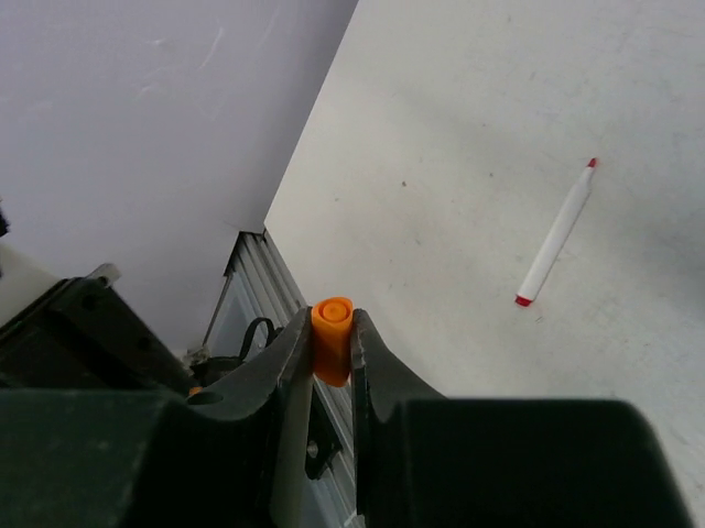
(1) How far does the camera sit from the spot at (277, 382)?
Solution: Along the camera's viewing axis, the spot at (277, 382) is 8 cm out.
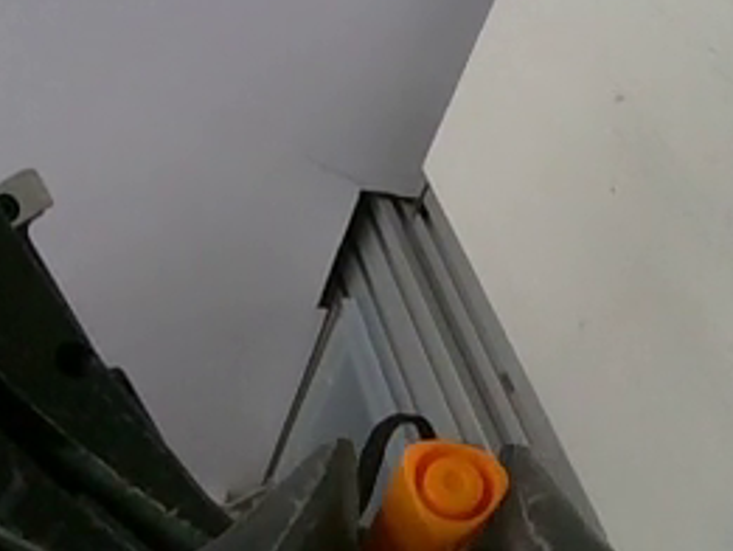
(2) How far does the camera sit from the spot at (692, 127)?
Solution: Along the camera's viewing axis, the spot at (692, 127) is 45 cm out.
